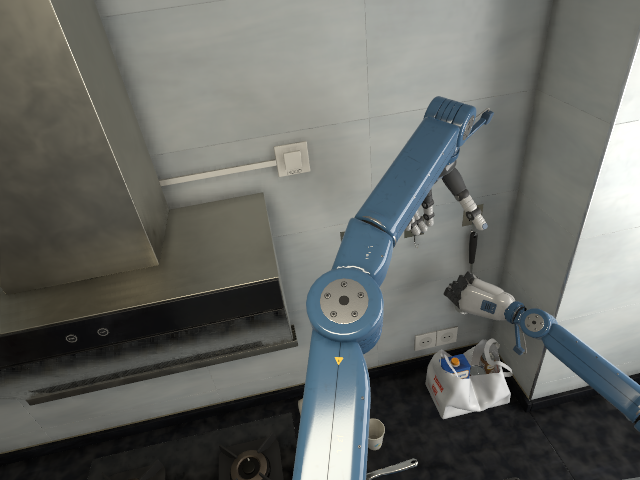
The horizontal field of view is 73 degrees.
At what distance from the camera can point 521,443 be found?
1.440 metres

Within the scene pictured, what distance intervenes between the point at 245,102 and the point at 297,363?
3.154ft

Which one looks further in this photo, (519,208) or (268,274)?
(519,208)

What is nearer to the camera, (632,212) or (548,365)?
(632,212)

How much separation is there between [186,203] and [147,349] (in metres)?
0.380

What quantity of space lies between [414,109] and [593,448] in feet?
4.028

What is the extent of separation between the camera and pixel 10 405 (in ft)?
4.694

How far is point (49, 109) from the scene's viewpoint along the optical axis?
2.400ft

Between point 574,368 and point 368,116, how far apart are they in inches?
31.70

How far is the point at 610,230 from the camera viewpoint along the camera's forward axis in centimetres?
111.4

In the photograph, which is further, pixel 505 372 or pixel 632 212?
pixel 505 372

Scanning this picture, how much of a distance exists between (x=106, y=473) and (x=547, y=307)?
60.95 inches

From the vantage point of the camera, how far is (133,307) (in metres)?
0.848

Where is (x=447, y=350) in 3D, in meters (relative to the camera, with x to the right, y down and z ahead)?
(0.501, 0.435, 1.710)

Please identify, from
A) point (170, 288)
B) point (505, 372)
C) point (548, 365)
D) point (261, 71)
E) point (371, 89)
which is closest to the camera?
point (170, 288)

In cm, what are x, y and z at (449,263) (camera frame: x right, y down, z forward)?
(43.2, 7.8, 145.2)

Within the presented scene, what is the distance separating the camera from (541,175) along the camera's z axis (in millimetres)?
1204

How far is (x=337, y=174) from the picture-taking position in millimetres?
1183

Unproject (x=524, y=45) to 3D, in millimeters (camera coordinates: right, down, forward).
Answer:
(508, -483, 1081)

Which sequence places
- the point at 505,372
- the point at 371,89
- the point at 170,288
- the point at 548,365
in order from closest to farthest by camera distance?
the point at 170,288 → the point at 371,89 → the point at 548,365 → the point at 505,372

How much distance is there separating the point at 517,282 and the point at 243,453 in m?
1.082

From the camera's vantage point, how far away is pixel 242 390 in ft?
5.293

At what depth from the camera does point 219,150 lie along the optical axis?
3.548 ft
